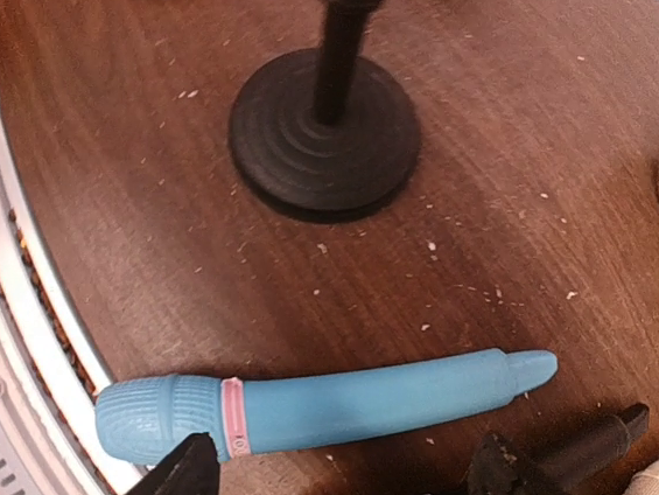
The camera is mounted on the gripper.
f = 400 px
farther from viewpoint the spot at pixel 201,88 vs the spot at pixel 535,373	The spot at pixel 201,88
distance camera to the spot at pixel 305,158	20.0 cm
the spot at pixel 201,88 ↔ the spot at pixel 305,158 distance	8.8 cm
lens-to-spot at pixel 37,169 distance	20.2 cm
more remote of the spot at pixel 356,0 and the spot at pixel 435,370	The spot at pixel 435,370
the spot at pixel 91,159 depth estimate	20.7 cm
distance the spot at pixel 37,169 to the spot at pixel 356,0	21.6 cm
